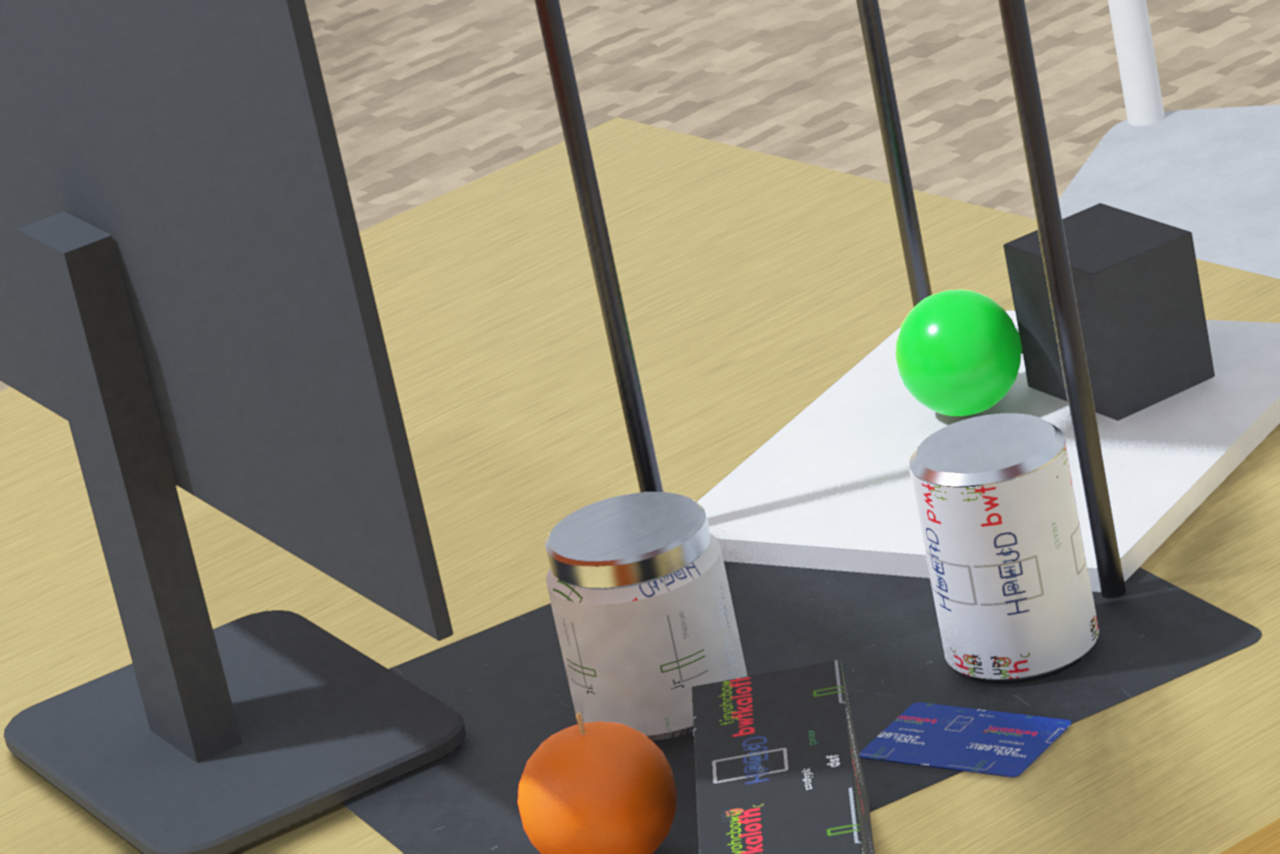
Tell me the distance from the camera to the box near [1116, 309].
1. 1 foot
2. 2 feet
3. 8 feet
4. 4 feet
3
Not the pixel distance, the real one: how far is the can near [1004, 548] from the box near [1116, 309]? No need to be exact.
1 foot
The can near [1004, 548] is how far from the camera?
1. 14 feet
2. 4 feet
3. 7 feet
3
